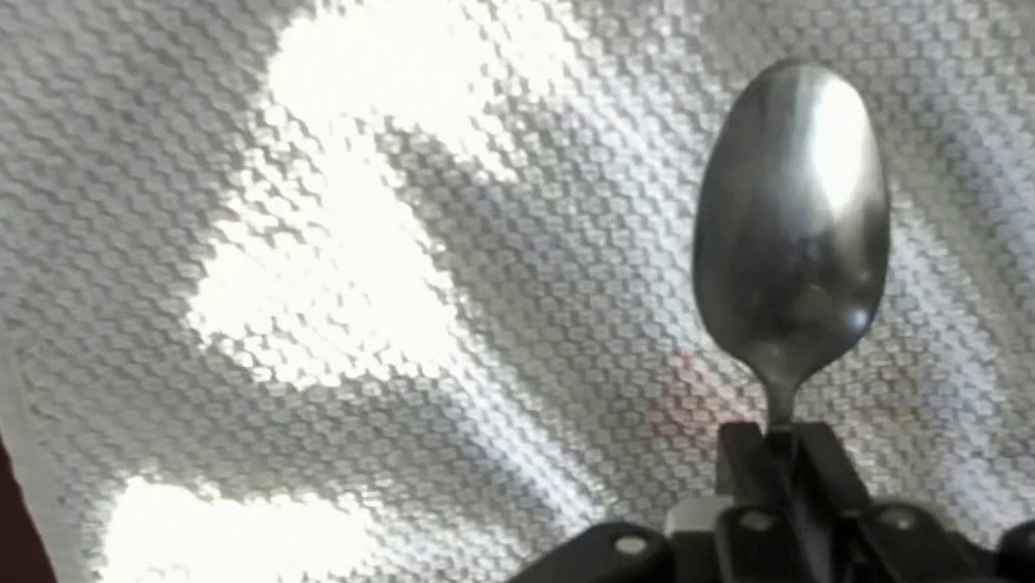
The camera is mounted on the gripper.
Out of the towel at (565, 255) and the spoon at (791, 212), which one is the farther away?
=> In this photo, of the towel at (565, 255) and the spoon at (791, 212), the more distant one is the towel.
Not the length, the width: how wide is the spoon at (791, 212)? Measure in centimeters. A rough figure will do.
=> The real width of the spoon at (791, 212) is roughly 3 cm.
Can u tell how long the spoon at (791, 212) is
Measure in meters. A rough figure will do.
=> In real life, the spoon at (791, 212) is about 0.06 m long.
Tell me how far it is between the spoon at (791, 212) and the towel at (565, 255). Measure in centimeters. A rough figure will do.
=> distance from the spoon at (791, 212) to the towel at (565, 255) is roughly 6 cm
